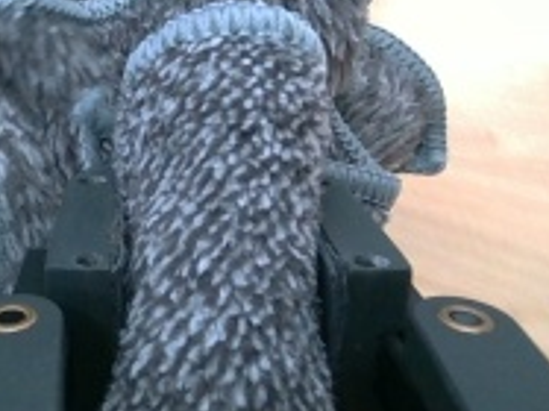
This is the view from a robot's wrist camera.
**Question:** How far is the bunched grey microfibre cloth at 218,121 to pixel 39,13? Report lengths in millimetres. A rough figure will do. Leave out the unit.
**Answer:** 52

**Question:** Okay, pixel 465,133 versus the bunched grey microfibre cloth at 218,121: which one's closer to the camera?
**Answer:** bunched grey microfibre cloth at 218,121

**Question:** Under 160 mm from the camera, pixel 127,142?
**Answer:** Yes

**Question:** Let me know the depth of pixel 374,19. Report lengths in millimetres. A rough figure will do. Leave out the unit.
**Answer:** 436

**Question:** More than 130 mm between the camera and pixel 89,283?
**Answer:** No

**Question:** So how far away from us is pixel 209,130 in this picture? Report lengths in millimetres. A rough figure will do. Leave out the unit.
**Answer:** 83

